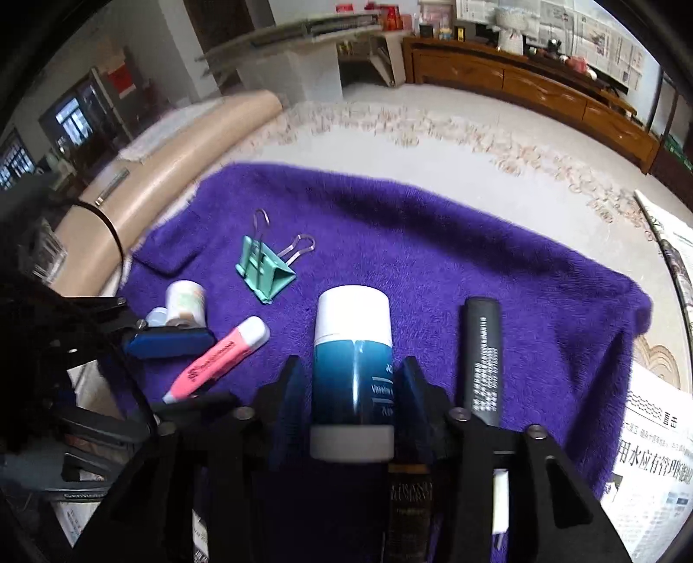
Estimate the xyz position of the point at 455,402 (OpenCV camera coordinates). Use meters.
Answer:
(0.051, 0.053, 0.117)

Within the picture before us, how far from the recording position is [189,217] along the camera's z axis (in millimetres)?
191

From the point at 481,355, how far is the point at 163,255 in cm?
23.2

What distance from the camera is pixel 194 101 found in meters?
2.275

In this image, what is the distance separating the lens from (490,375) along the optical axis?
0.367 feet

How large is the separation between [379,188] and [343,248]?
47mm

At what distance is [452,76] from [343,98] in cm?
74.9

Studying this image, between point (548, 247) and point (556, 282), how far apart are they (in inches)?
0.86

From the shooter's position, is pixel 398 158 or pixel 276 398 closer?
pixel 276 398

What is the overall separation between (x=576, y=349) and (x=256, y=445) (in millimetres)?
163

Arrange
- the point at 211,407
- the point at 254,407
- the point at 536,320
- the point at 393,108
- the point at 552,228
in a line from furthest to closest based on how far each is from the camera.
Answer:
the point at 393,108 → the point at 552,228 → the point at 536,320 → the point at 211,407 → the point at 254,407

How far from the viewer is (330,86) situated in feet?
3.762

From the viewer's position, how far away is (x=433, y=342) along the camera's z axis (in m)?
0.136

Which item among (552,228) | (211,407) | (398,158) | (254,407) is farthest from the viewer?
(398,158)

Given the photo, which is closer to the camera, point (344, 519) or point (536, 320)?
point (344, 519)

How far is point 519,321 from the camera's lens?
0.428ft

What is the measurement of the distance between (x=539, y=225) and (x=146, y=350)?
0.291 metres

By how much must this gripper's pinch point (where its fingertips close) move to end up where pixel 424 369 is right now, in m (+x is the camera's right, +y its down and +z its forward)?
(0.036, 0.001, 0.000)

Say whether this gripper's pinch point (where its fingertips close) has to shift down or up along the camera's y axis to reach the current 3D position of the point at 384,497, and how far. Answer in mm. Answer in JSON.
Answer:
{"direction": "down", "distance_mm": 59}

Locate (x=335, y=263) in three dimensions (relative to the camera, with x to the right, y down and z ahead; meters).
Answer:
(-0.010, -0.021, 0.171)

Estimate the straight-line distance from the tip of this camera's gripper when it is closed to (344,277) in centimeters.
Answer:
6.0

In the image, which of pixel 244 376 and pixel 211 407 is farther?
pixel 244 376

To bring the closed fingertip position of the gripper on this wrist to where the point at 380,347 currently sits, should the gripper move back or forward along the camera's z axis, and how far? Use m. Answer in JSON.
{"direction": "back", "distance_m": 0.021}

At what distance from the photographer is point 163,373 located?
0.491ft

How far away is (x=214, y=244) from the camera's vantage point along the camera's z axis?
19.8 centimetres

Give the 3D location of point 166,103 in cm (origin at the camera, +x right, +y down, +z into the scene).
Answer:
(-262.8, -273.2, 234.1)

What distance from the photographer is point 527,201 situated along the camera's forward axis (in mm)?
184
